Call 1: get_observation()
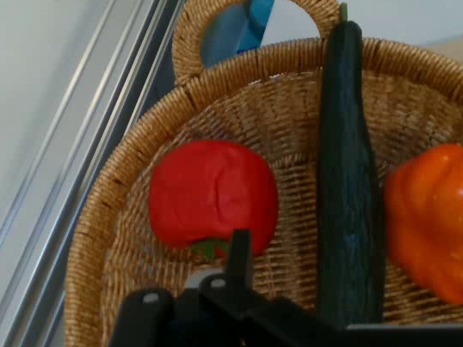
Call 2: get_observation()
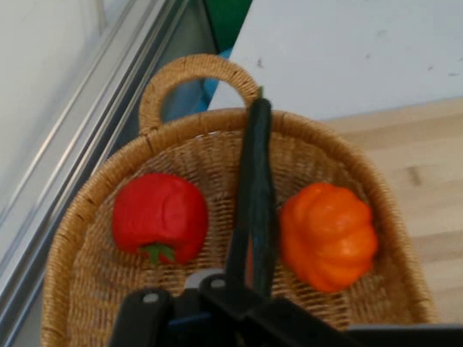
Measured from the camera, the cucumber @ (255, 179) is 15.6 inches away.
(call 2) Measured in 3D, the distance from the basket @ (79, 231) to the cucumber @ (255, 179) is 5.6 inches.
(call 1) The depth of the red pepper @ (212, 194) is 11.1 inches.
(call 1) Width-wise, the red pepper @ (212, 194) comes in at 2.9 inches.
